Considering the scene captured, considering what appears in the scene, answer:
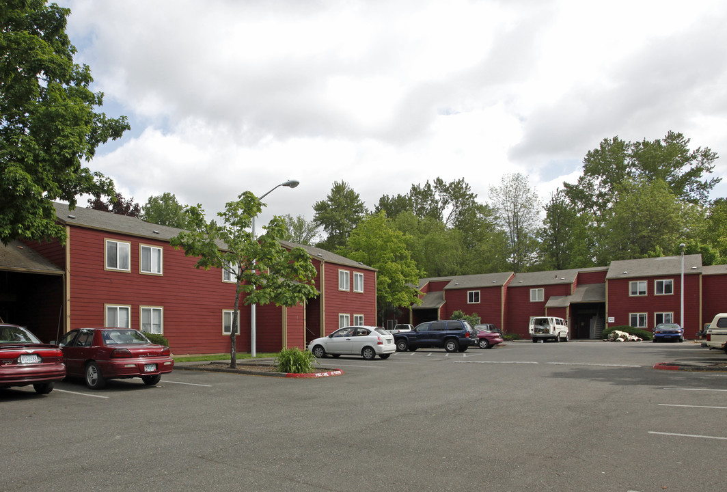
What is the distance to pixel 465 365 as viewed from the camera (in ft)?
70.1

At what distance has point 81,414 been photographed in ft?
32.9

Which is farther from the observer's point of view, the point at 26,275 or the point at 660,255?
the point at 660,255

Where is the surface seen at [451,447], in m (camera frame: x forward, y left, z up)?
(7.40, -1.19, -2.74)

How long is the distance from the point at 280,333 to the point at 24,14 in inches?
767

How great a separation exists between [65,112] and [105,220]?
10323 millimetres

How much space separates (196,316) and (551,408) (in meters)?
20.9

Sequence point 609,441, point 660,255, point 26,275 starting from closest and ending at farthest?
point 609,441
point 26,275
point 660,255

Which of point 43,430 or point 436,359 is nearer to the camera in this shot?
point 43,430

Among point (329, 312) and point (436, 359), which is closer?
point (436, 359)

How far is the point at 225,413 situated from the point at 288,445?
3.12 m

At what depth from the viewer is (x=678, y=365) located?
732 inches

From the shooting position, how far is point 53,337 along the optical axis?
22.0m

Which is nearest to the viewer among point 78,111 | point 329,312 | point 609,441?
point 609,441

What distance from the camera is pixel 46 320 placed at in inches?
891

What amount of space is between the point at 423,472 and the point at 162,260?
73.9ft

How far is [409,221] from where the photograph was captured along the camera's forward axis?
71188 mm

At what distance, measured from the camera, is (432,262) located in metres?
71.0

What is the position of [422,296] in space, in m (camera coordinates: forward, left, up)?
(61.50, -6.65, -5.65)

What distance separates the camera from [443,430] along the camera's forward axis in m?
8.54

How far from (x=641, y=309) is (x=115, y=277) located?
44.3m

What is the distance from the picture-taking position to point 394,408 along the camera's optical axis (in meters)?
10.7

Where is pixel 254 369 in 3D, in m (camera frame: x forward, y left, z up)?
(18.61, 3.71, -4.20)
